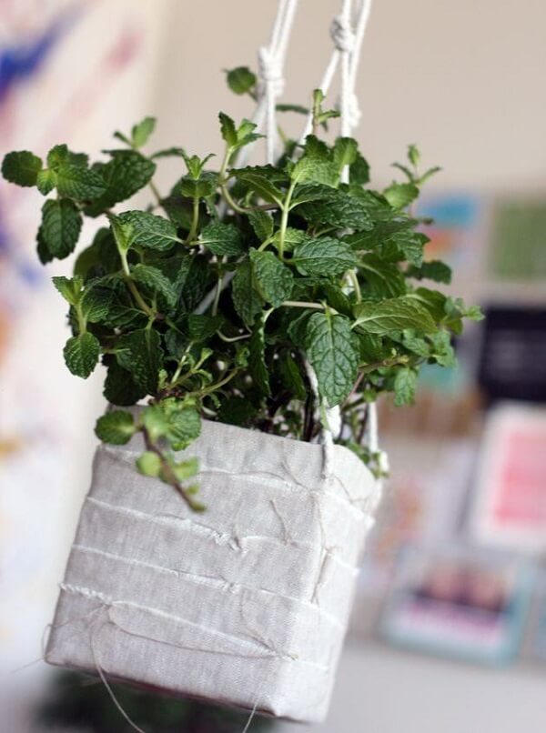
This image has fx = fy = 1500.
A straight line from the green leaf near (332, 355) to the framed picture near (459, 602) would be 46 inches long.
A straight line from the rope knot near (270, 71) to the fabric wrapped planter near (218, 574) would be 9 inches long.
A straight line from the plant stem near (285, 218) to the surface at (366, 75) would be 55 inches long.
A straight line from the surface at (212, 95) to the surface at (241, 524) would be 62 inches long.
